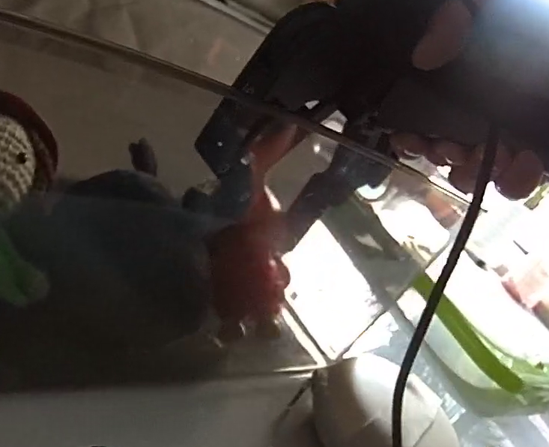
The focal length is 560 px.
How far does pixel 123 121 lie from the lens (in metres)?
0.16

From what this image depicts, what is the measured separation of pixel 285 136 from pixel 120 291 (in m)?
0.09

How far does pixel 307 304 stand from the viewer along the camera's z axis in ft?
0.97

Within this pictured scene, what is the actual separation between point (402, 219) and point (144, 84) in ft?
0.56

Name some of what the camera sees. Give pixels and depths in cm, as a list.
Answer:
- green tray (488,361): 50.5 cm

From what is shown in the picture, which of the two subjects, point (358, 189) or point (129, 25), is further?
point (129, 25)

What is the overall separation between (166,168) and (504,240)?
3.07 meters

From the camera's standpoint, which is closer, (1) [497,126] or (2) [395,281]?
(1) [497,126]

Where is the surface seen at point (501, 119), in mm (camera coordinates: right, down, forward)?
(90, -44, 211)

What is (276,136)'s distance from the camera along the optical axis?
0.658 ft

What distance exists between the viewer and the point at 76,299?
20.4cm

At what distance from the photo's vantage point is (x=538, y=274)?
9.151 feet

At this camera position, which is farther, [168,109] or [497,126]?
[497,126]

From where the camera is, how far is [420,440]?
11.43 inches

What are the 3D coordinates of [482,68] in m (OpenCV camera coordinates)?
(0.082, -0.064, 0.209)

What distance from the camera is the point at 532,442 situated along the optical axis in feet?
1.57

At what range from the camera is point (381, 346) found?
0.45 meters

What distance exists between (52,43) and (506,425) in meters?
0.50
